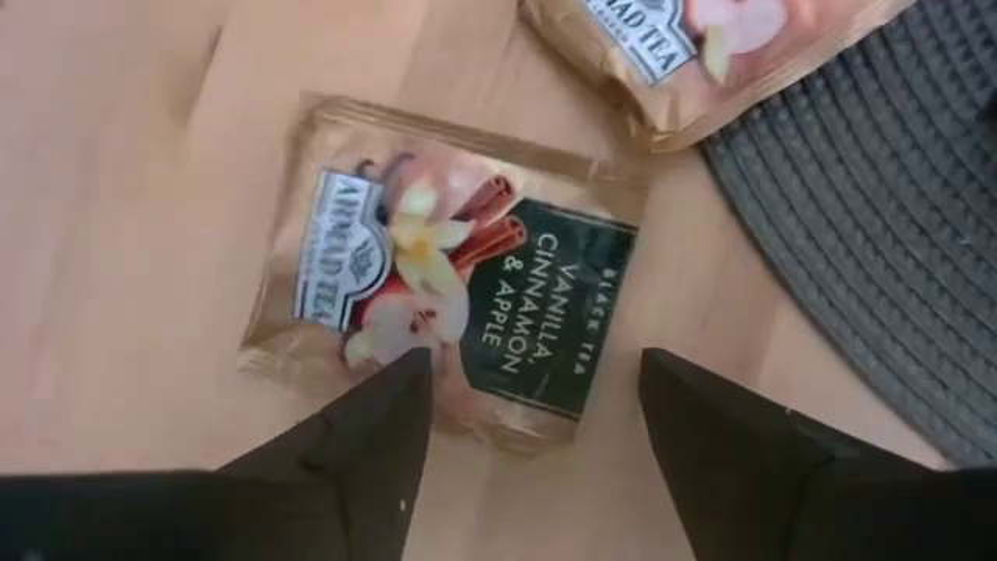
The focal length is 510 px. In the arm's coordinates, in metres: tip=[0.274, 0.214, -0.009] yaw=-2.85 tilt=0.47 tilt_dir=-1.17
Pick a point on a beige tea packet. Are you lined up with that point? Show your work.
Beige tea packet: at (444, 289)
Going straight down, the gripper lands at: (543, 369)
Offset right in the image: about -0.021 m
Offset up in the image: about 0.017 m
Image right, in the arm's axes = (cos(yaw), sin(yaw)) = (cos(-2.85), sin(-2.85)) = (-0.958, -0.287)
Image up, in the arm's axes = (-sin(yaw), cos(yaw)) = (0.287, -0.958)
Move = offset right * image right + offset up * image up = -0.021 * (-0.958, -0.287) + 0.017 * (0.287, -0.958) = (0.025, -0.010) m
Goal = tip + move = (0.274, 0.214) + (0.025, -0.010) = (0.299, 0.204) m
Distance to move = sqrt(0.025^2 + (-0.010)^2) = 0.027 m
Lined up (within 0.02 m)? 0.027 >= 0.02, so no
